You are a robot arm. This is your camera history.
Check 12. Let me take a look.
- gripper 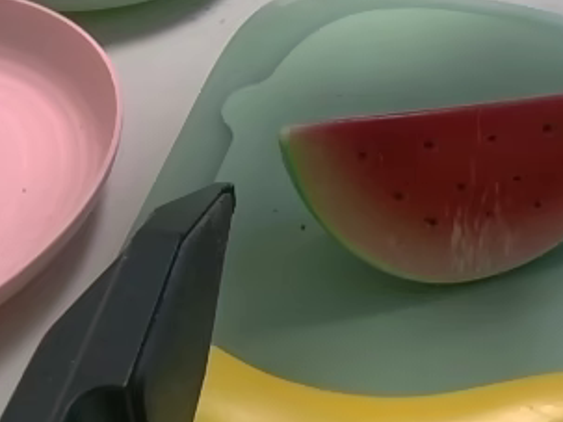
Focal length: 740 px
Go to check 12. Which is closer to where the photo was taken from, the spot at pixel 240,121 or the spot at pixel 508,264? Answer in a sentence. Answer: Between the spot at pixel 240,121 and the spot at pixel 508,264, the one closer to the camera is the spot at pixel 508,264.
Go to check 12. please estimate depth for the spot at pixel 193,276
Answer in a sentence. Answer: The distance from the camera to the spot at pixel 193,276 is 10.6 cm.
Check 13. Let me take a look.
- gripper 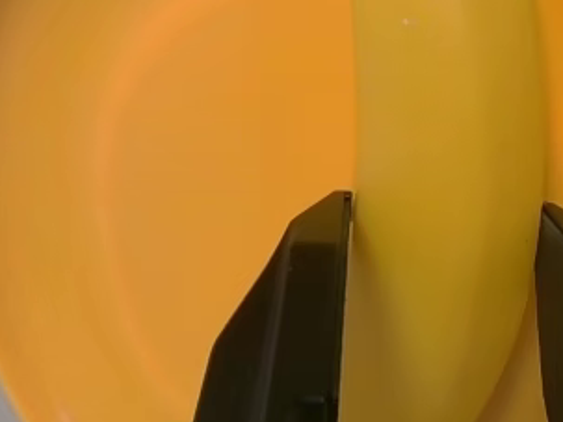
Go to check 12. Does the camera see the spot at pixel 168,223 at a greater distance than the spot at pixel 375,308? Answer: No
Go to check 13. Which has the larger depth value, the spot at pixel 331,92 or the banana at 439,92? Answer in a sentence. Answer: Comparing the spot at pixel 331,92 with the banana at 439,92, the object at greater depth is the spot at pixel 331,92.
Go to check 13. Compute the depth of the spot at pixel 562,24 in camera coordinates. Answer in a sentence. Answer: The camera sees the spot at pixel 562,24 at a depth of 12.2 cm.
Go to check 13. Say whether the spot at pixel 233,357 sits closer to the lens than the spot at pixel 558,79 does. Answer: Yes
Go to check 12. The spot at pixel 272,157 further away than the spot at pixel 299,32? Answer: No
